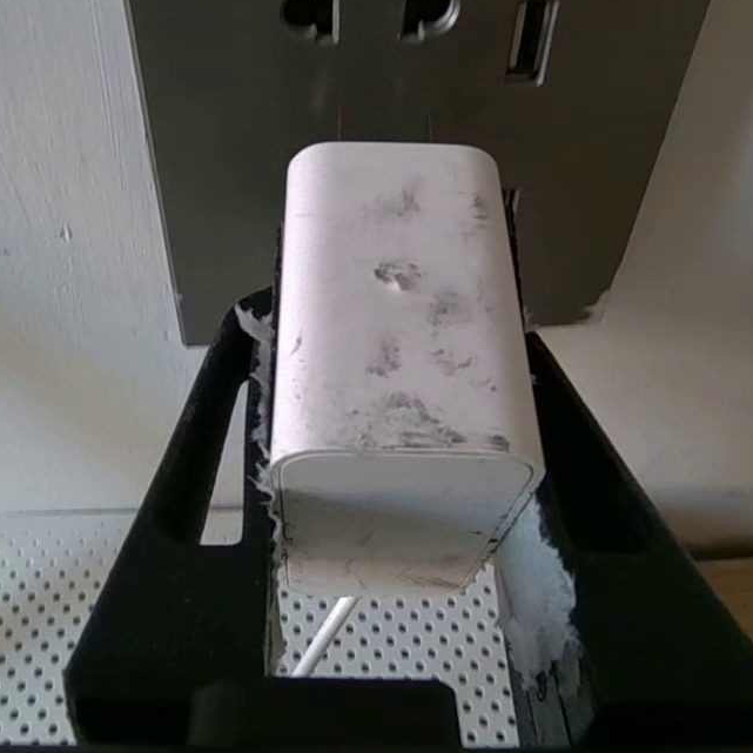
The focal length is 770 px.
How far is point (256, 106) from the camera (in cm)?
12.0
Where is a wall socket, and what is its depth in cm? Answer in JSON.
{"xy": [419, 48], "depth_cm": 11.5}
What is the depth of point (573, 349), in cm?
17.2
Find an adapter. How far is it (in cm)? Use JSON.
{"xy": [399, 342], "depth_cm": 9.0}
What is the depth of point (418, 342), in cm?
9.0
